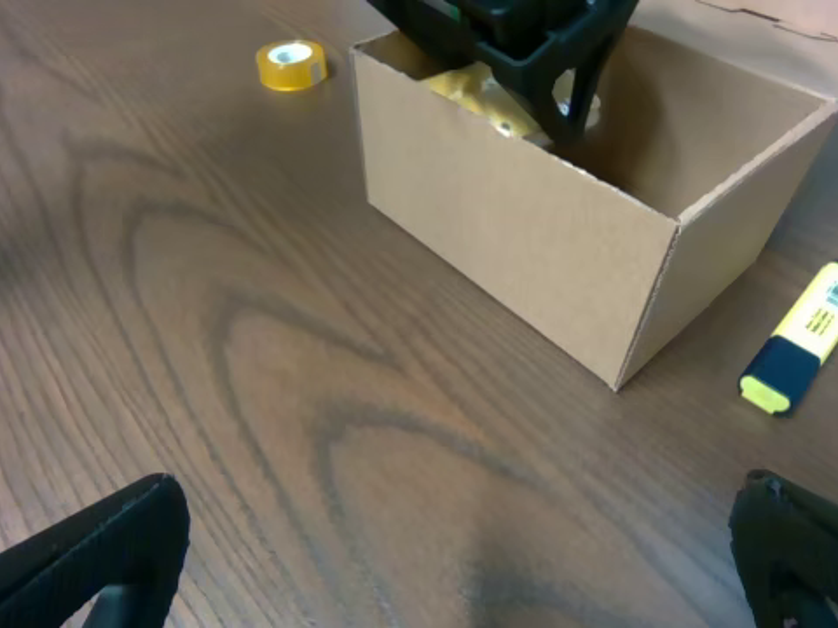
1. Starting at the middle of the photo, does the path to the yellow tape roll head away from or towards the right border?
away from
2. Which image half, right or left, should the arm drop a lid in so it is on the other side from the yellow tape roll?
right
